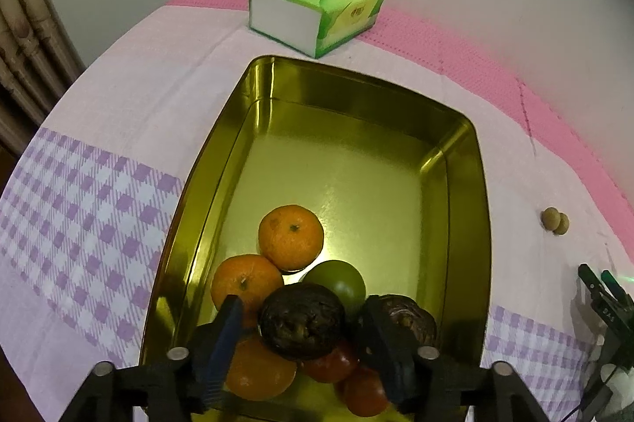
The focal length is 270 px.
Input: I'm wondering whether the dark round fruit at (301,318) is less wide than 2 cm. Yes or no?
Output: No.
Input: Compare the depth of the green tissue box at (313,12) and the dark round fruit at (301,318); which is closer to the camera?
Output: The dark round fruit, by the look of it.
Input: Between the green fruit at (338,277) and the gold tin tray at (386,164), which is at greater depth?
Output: The gold tin tray sits farther back.
